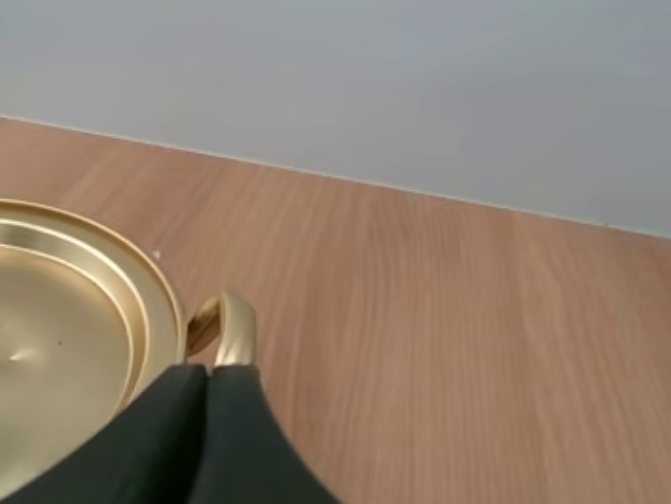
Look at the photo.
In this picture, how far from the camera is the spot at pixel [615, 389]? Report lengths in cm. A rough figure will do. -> About 36 cm.
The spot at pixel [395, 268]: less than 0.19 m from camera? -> Nope.
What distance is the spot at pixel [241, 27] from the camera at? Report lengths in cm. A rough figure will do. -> The camera is 46 cm from the spot at pixel [241, 27].
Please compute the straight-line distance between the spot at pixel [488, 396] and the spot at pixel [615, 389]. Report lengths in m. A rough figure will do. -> I get 0.06 m.
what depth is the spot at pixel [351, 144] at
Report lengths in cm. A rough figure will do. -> About 49 cm from the camera.
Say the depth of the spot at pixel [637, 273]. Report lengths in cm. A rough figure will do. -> Estimated at 45 cm.
